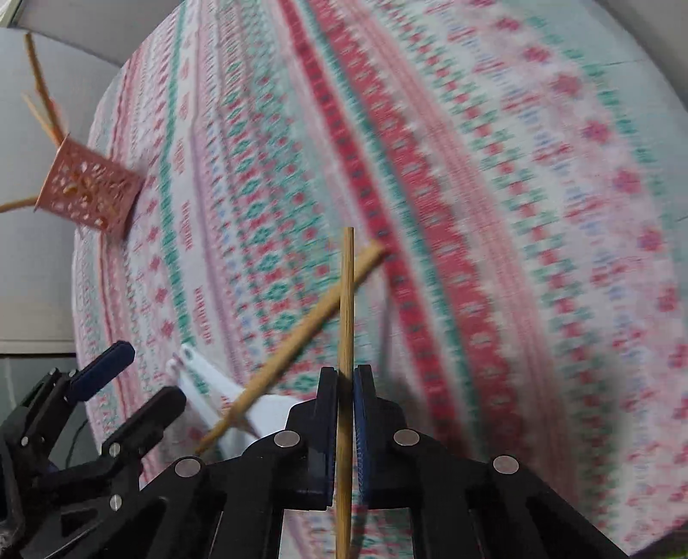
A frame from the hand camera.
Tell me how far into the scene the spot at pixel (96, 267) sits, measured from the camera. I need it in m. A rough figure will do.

0.26 metres, roughly.

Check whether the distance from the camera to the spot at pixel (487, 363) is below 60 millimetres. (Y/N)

N

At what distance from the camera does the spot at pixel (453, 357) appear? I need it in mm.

About 116 millimetres.

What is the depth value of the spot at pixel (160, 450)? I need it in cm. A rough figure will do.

I'd estimate 20 centimetres.

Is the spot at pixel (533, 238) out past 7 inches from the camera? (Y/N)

N

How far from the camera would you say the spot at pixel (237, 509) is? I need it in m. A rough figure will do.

Roughly 0.05 metres from the viewpoint.

